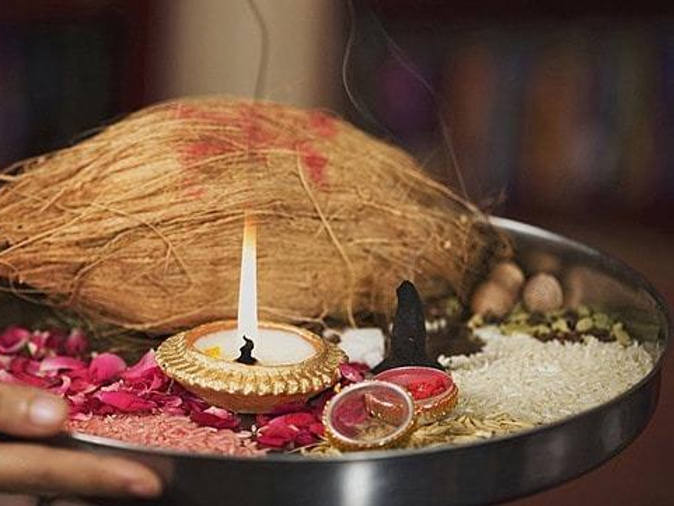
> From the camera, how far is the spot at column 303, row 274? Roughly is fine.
84 cm
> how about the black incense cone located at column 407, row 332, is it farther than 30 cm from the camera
yes
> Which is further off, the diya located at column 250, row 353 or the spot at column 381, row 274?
the spot at column 381, row 274
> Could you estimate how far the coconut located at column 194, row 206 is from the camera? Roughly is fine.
82 cm
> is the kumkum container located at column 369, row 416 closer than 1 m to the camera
yes
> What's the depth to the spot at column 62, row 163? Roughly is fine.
85 cm
